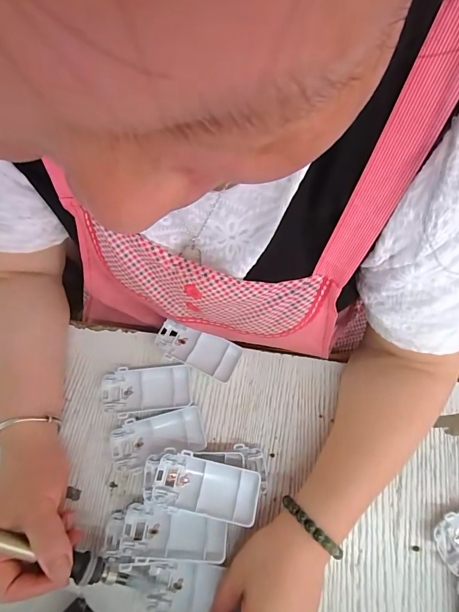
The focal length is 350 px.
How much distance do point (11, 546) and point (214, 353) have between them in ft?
0.766

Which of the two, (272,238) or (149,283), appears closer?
(272,238)

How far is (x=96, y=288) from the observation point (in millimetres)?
390

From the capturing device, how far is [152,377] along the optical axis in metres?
0.381

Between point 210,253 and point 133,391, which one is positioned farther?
point 133,391

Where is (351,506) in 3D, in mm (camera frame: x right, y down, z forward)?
(102, 168, 294)

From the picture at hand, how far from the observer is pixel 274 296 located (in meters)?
0.284

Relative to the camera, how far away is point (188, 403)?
36.9 cm

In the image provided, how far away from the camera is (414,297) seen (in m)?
0.258

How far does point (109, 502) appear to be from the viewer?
1.143ft

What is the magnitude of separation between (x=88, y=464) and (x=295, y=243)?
0.303 metres

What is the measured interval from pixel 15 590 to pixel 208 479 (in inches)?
6.42

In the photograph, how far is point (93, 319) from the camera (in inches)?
18.45

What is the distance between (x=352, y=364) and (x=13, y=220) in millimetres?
350

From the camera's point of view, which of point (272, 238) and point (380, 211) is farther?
point (272, 238)

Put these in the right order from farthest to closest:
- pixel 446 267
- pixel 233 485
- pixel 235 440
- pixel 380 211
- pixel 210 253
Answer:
pixel 235 440, pixel 233 485, pixel 210 253, pixel 446 267, pixel 380 211

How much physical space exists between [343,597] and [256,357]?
0.765 feet

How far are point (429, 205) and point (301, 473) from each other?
0.283m

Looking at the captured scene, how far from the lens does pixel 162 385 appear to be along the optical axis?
37.7 cm

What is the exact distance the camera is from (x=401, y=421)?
0.315 metres

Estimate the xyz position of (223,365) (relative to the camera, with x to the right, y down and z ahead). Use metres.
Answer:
(-0.006, 0.065, 0.385)

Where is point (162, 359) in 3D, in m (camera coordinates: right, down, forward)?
(-0.076, 0.060, 0.398)

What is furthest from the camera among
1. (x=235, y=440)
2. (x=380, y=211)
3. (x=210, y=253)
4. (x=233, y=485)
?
(x=235, y=440)
